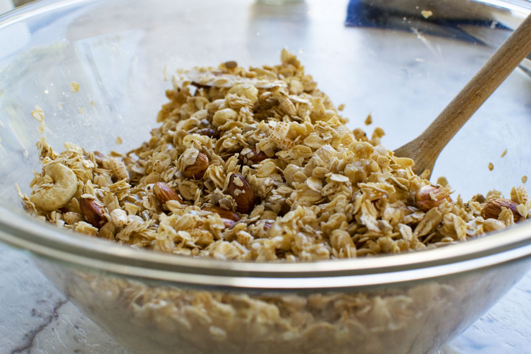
From the camera's viewpoint, the farther of the whole almond at (497, 207) and the spot at (491, 248) is the whole almond at (497, 207).
The real-world distance between the whole almond at (497, 207) and the spot at (491, 248) is approximately 10.3 centimeters.
The spot at (325, 155) appears at a camera distance of 35.7 centimeters.
The distance separating the spot at (325, 155) and the cashew nut at (57, 188) is roughly 13.9 centimeters.
The cashew nut at (57, 188) is at a depth of 36.8 centimeters.
From the viewpoint of this photo, the spot at (233, 158) is 38.2 centimeters away.
The distance between the lens and the spot at (427, 194) is 34.4 centimeters.
The real-world distance between the spot at (233, 158) and the spot at (427, 194) is approximately 10.5 centimeters.
